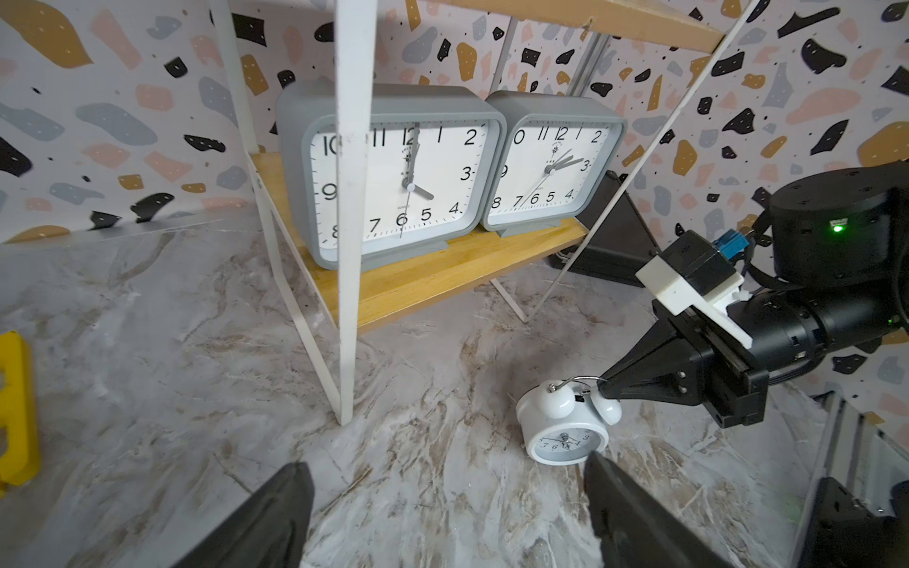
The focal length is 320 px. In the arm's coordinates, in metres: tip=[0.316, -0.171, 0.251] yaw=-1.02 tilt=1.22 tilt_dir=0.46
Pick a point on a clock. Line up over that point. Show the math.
Clock: pixel (437, 133)
Where the gripper would land: (377, 559)
Offset right in the picture ~ -0.013 m, after correcting for the viewing angle (in raw pixels, the point is right of the landing spot)
Offset up in the picture ~ 0.177 m
Picture right, in the arm's axes = (cos(yaw), sin(yaw)) = (cos(-1.02), sin(-1.02)) = (0.523, -0.852)
Picture up, in the arm's axes = (-sin(yaw), cos(yaw)) = (0.852, 0.523)
Move = offset right * picture right + offset up * picture up = -0.013 * (0.523, -0.852) + 0.177 * (0.852, 0.523) = (0.144, 0.104) m
Target = tip + move = (0.316, -0.171) + (0.144, 0.104) = (0.460, -0.067) m
Length of the move = sqrt(0.144**2 + 0.104**2) = 0.178 m
Lined up before moving (within 0.02 m)? 0.178 >= 0.02, so no
